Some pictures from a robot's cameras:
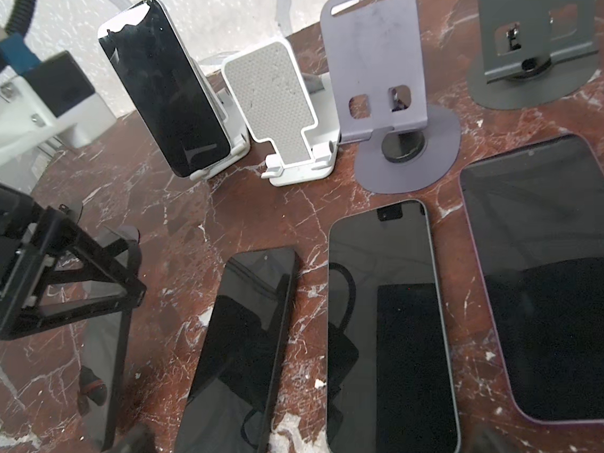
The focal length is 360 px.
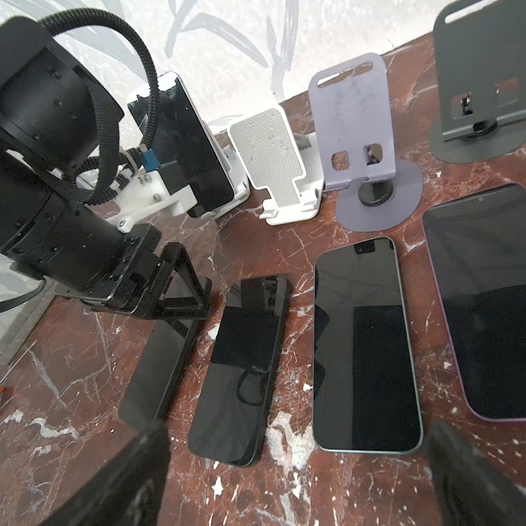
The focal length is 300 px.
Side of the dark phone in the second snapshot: right.
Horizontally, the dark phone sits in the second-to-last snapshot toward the left.
